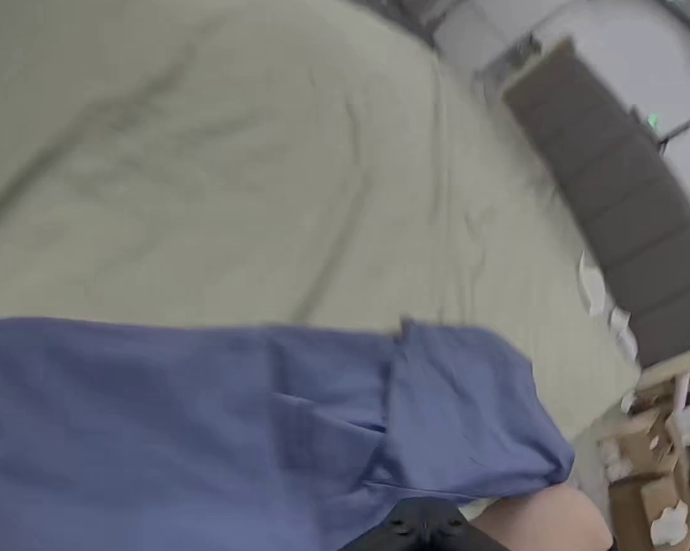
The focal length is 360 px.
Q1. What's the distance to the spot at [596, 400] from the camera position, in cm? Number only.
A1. 50.0

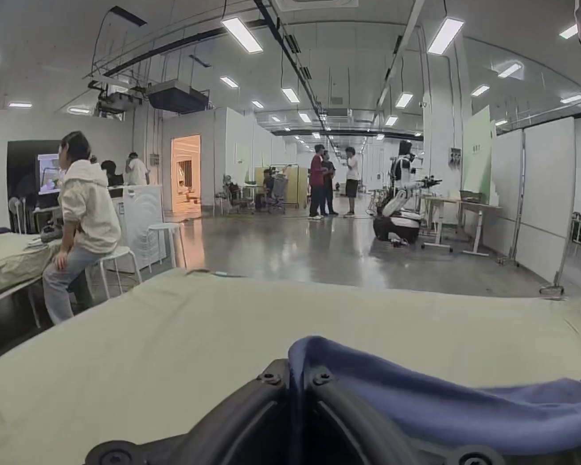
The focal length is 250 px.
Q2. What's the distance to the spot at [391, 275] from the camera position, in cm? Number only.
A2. 227.1

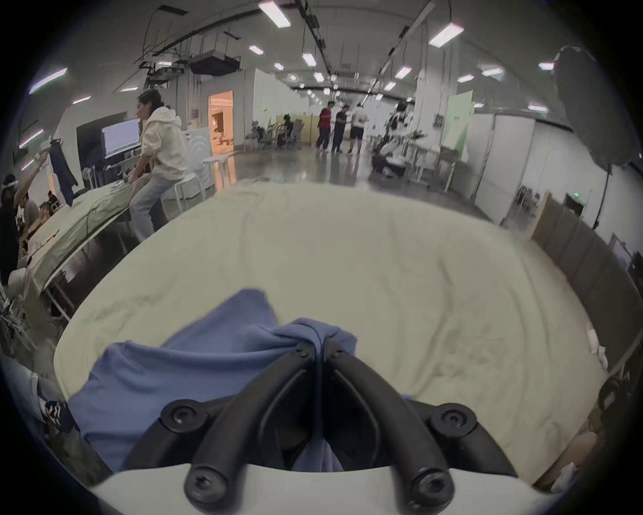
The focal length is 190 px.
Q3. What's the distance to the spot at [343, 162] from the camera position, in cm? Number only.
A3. 423.8

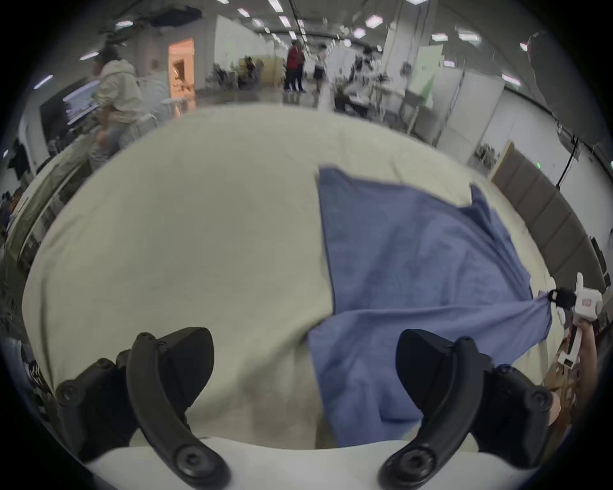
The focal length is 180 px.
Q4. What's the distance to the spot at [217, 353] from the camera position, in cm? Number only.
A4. 12.4

